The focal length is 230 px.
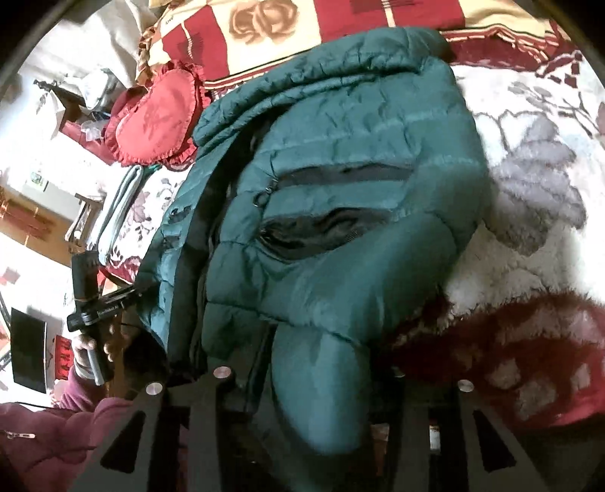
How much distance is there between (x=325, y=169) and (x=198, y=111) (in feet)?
2.111

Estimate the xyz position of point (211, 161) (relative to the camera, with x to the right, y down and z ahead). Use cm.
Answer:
(-13.9, -15.8, 30.2)

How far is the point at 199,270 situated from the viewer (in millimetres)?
214

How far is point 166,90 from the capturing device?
0.473m

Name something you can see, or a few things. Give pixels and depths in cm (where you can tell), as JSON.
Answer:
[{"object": "patterned quilt", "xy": [284, 34]}, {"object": "red heart-shaped cushion", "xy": [155, 113], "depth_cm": 49.9}, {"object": "maroon sleeve", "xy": [56, 427]}, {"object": "folded pale cloth", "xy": [117, 208], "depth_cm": 56.6}]

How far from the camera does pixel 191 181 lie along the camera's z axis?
33.4cm

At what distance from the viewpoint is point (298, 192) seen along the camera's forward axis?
0.154 m

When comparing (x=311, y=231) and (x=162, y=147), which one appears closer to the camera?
(x=311, y=231)

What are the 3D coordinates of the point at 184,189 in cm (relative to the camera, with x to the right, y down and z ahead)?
(-20.6, -13.4, 34.4)

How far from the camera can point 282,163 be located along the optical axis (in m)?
0.176

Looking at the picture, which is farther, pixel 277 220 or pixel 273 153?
pixel 273 153

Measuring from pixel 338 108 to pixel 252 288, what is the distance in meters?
0.167

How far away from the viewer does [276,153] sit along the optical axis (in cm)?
18.8

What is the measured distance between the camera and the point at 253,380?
0.078m

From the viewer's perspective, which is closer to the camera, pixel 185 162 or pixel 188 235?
pixel 188 235

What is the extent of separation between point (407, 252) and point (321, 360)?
0.154ft

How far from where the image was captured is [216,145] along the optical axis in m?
0.339

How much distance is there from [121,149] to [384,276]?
0.941m
